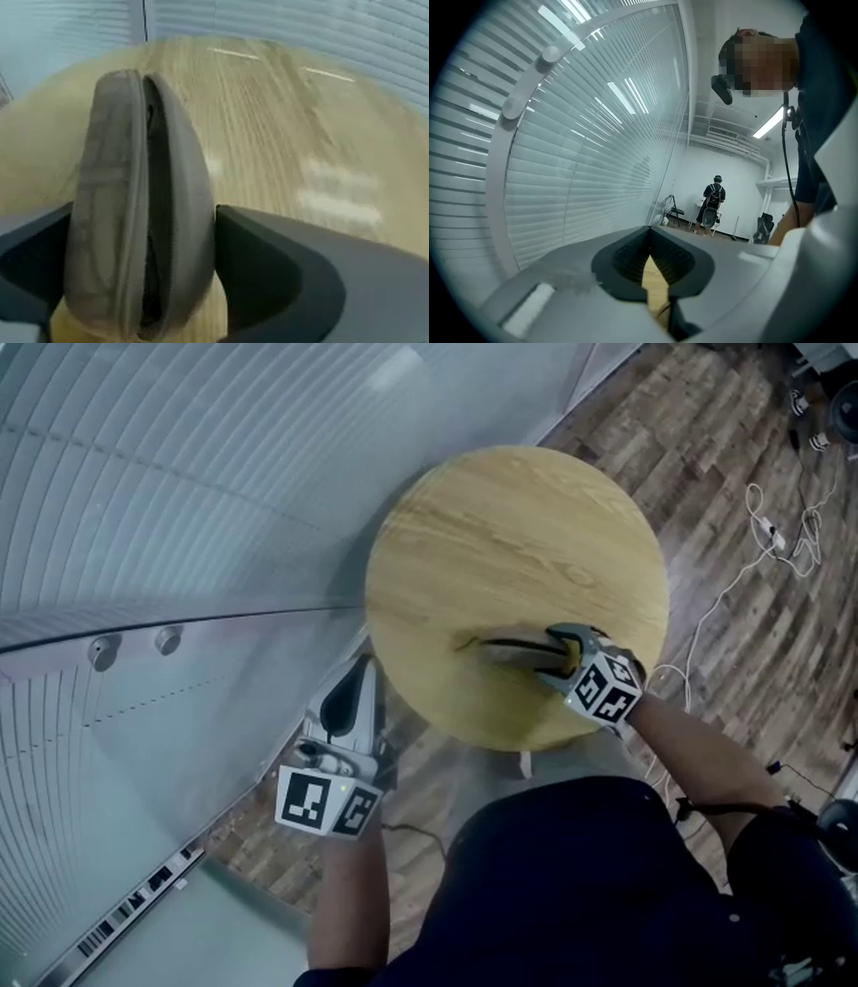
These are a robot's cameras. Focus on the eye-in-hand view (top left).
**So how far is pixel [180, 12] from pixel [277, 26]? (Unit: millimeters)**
Approximately 211 mm.

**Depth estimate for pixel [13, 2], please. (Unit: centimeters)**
40.5 cm, roughly.

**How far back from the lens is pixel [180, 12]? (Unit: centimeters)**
Around 38.2 cm.

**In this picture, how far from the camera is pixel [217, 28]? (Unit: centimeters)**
Somewhere near 39.9 cm.

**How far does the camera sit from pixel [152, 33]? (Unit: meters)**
About 0.433 m from the camera.

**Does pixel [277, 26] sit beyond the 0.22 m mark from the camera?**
Yes

